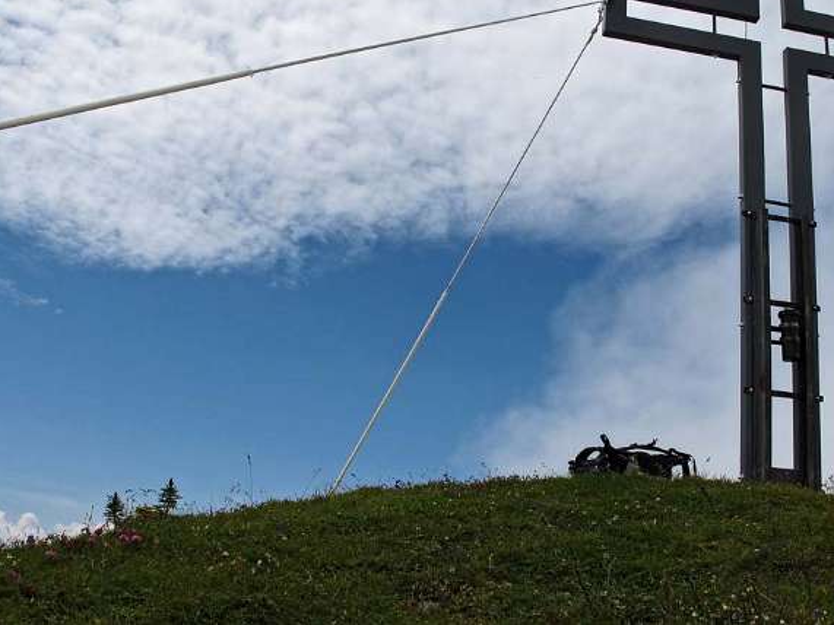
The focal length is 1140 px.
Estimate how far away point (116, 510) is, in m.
12.66
